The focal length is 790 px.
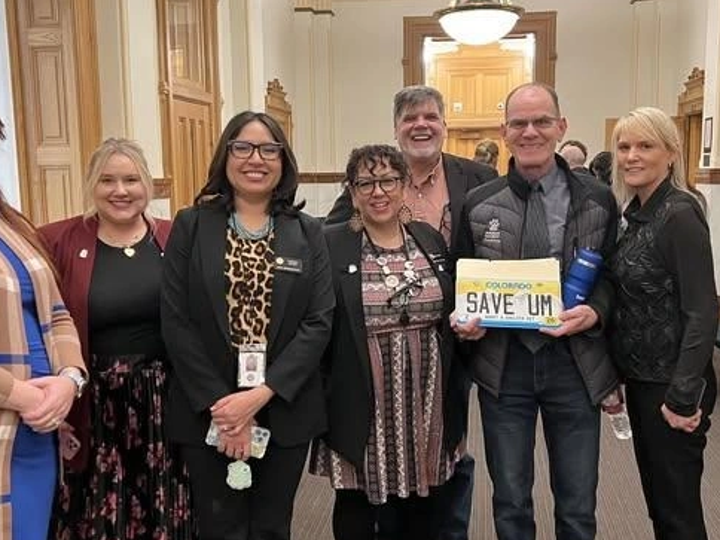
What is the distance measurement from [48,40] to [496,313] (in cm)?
336

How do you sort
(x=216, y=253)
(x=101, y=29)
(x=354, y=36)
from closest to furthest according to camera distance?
(x=216, y=253) → (x=101, y=29) → (x=354, y=36)

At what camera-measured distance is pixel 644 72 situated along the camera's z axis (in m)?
9.34

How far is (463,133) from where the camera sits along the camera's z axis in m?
10.2

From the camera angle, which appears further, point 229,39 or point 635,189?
point 229,39

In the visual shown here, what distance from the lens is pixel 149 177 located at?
231cm

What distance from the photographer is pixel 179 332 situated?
2.01 m

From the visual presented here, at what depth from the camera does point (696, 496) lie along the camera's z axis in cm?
216

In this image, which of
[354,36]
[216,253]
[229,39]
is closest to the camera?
[216,253]

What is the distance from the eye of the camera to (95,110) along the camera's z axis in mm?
4504

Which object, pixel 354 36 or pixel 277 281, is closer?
pixel 277 281

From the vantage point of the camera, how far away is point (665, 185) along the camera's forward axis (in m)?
2.09

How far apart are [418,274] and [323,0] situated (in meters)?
8.13

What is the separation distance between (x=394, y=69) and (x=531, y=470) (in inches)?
321

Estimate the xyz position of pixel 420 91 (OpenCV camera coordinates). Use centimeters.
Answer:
(20, -60, 265)

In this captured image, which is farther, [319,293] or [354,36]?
[354,36]

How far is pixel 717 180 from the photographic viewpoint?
22.3 ft

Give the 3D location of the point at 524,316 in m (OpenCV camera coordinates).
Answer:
(0.44, 0.12, 2.11)

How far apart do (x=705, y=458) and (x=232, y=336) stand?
3045 millimetres

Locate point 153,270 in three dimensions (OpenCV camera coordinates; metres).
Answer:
(-0.56, 0.00, 2.16)

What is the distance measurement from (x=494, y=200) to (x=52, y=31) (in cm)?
314

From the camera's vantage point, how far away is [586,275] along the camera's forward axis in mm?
2127

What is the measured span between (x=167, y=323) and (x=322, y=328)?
0.40 meters
